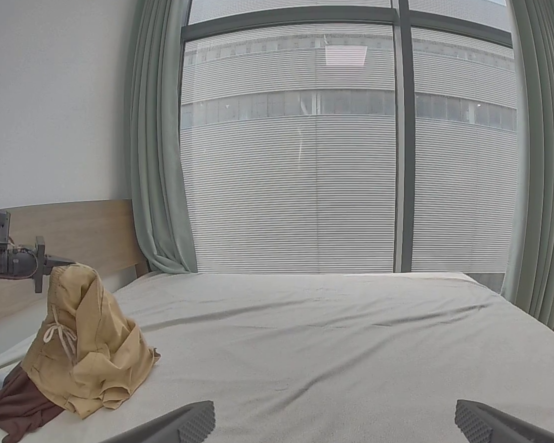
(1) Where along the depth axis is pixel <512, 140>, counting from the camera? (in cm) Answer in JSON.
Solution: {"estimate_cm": 119.0}
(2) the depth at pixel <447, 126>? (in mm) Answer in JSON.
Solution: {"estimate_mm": 1291}
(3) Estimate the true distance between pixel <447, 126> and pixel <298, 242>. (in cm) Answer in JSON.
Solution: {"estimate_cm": 114.5}
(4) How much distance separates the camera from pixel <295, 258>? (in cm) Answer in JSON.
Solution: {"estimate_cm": 161.5}
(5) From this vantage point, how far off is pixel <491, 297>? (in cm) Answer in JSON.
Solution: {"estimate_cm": 84.1}
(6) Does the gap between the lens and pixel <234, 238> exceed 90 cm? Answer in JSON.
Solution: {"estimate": true}
